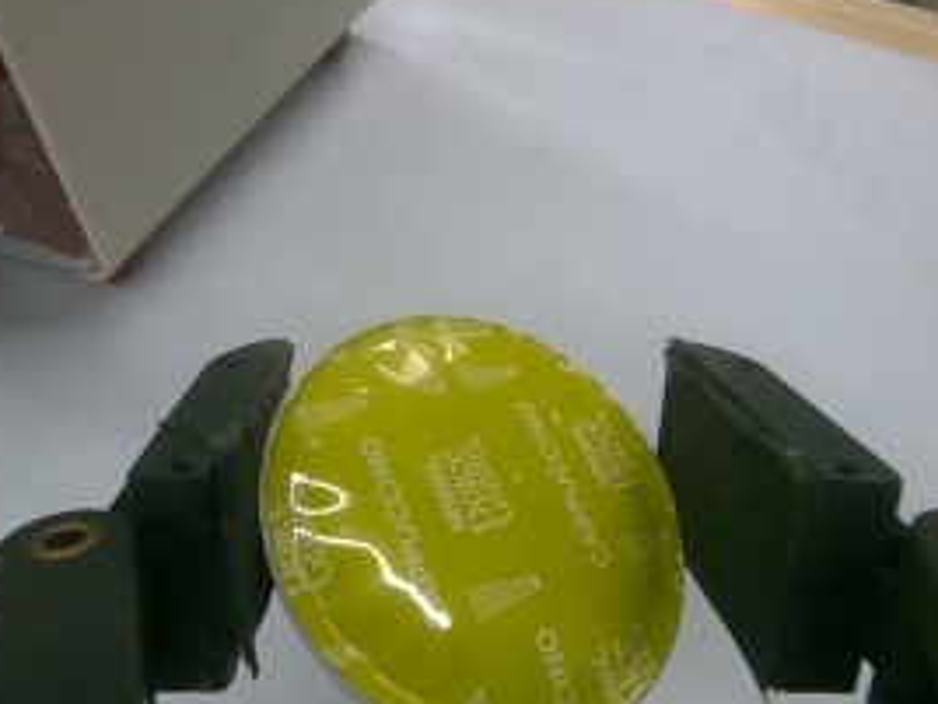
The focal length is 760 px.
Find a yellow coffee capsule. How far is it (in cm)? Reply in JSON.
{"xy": [474, 548], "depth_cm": 8.5}
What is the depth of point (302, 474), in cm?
8.7
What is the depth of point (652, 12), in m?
0.312
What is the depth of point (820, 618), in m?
0.072
